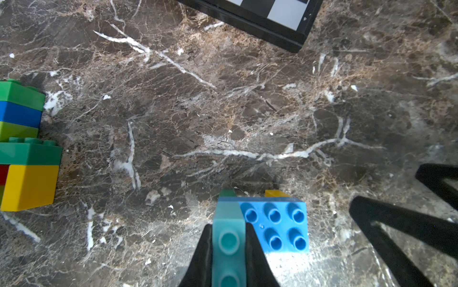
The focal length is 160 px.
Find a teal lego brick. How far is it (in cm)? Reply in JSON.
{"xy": [228, 237], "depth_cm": 7.3}
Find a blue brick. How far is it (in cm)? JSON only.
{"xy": [277, 215], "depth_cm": 11.0}
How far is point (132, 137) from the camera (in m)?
0.18
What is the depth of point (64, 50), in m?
0.20
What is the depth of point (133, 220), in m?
0.17
